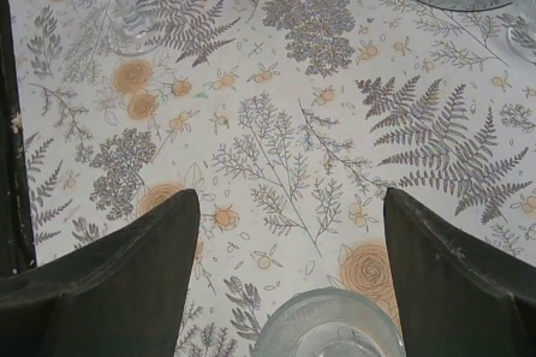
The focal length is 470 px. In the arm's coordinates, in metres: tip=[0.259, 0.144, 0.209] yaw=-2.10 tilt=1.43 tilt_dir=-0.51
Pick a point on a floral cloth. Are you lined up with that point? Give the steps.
Floral cloth: at (303, 89)
Spot straight below the gripper: (336, 322)
Gap right in the image ≈ -0.019 m
Gap up in the image ≈ 0.193 m
Image right, in the arm's axes = (cos(yaw), sin(yaw)) = (cos(-2.10), sin(-2.10)) = (-0.505, -0.863)
Image up, in the arm's axes = (-sin(yaw), cos(yaw)) = (0.863, -0.505)
Move = gap right · image right + gap up · image up = -0.019 · (-0.505, -0.863) + 0.193 · (0.863, -0.505) = (0.176, -0.081) m
New position = tip + move = (0.259, 0.144) + (0.176, -0.081) = (0.435, 0.063) m
Length of the move = √(0.176² + (-0.081)²) = 0.194 m
Lined up (within 0.02 m)? 0.194 ≥ 0.02, so no
